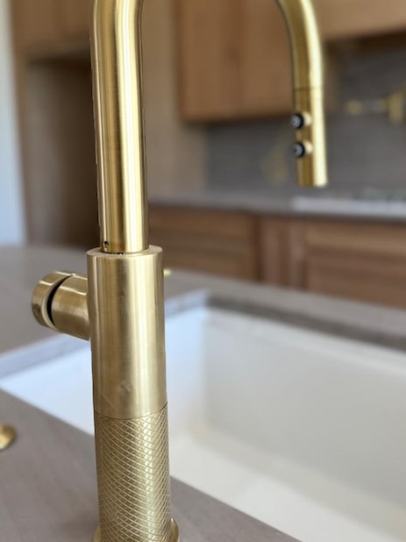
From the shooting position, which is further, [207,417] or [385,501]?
[207,417]

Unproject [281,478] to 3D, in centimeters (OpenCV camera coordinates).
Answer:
(8, 22, 64)

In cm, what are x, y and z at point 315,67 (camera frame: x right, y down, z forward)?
(8, -14, 39)

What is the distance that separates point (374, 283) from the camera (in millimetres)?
1928

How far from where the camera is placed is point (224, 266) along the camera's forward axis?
7.65 feet

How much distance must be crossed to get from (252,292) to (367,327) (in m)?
0.21

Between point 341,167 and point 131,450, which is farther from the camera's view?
point 341,167

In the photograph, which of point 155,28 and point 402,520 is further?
point 155,28

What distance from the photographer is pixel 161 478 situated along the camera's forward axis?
1.00 ft

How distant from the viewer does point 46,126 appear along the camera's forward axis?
2.90m

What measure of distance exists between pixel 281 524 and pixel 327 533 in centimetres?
4

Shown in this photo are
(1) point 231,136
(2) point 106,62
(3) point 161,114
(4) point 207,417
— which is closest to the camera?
(2) point 106,62

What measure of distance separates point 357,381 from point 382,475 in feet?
0.32

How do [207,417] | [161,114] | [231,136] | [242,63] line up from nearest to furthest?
[207,417], [161,114], [242,63], [231,136]

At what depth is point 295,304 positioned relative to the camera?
0.78m

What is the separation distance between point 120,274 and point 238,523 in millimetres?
179

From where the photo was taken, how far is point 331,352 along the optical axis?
2.24ft

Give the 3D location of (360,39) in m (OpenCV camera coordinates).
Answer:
(0.64, -0.93, 2.31)

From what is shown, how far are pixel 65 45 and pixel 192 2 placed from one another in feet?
2.00

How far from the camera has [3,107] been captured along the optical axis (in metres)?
2.47

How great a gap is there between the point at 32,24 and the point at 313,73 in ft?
7.70

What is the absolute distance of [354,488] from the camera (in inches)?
24.8

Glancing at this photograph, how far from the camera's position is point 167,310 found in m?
0.79
